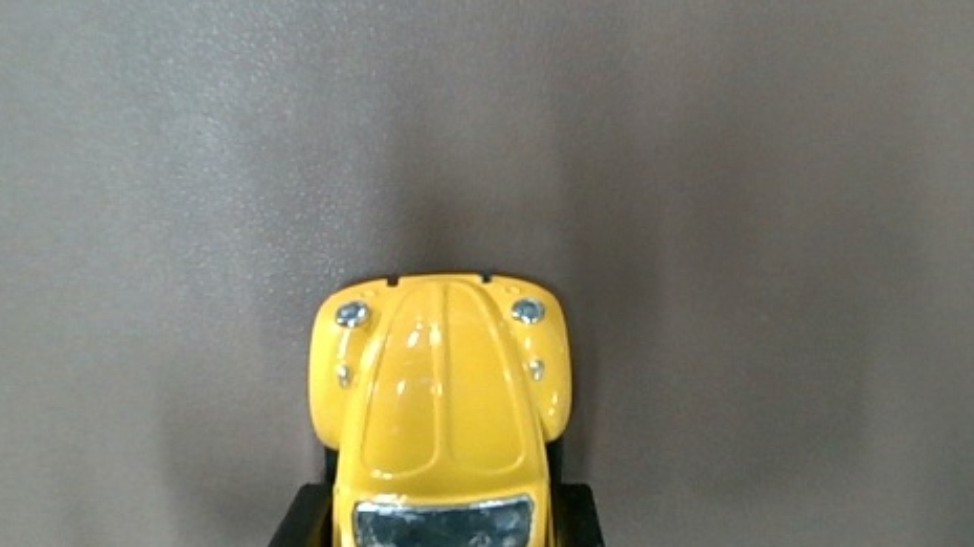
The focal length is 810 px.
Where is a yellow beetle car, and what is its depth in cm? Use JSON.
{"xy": [438, 384], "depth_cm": 13.2}
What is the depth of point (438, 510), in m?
0.127
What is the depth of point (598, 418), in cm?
16.3
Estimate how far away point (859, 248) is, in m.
0.162
